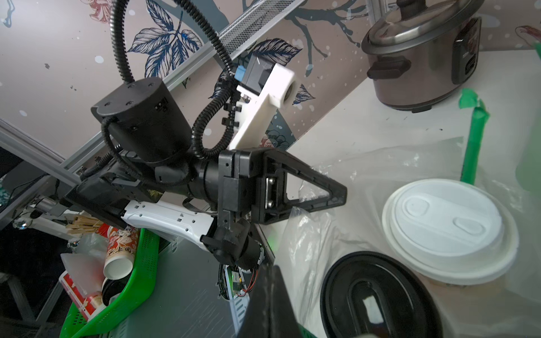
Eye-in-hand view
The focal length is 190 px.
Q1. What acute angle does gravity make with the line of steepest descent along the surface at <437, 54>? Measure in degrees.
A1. 2 deg

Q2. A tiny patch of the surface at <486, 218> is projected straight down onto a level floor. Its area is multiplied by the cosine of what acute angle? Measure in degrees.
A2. 4 deg

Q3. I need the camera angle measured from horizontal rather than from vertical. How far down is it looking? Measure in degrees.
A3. 35 deg

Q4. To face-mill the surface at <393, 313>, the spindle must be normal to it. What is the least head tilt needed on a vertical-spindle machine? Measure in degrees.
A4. 22 deg

